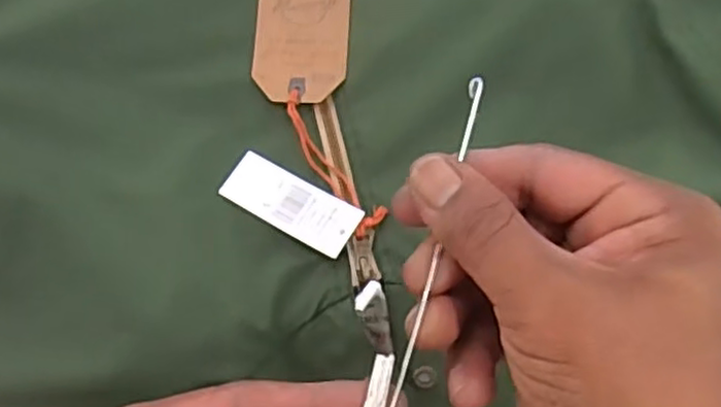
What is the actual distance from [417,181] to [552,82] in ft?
0.762

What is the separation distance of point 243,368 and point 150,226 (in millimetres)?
95

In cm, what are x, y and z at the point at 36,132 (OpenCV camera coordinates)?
(-18.7, -4.1, 40.7)

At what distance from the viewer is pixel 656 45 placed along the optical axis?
0.413 metres

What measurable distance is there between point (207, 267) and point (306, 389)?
0.201m

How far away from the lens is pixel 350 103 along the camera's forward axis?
43.5 centimetres

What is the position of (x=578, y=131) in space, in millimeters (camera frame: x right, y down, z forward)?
(123, -41, 410)

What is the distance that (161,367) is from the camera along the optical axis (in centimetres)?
38.0

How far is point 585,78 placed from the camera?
414 millimetres

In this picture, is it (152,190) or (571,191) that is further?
(152,190)

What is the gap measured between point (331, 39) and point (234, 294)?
0.170 meters

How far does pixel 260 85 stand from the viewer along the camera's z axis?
439 mm

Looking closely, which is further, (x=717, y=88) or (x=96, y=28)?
(x=96, y=28)

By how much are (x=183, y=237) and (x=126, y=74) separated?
4.38 inches

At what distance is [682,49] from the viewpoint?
0.408 meters

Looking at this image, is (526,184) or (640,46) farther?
(640,46)

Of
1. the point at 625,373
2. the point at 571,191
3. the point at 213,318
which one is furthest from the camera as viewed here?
the point at 213,318

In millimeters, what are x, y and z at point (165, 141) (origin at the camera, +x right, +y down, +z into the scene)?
(-116, -37, 422)

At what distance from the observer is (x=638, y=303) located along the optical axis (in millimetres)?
183

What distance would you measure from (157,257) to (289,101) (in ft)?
0.398

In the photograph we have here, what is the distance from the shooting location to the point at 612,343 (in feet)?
0.587

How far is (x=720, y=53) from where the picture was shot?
15.87 inches

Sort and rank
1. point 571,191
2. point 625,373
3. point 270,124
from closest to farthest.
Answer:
point 625,373, point 571,191, point 270,124
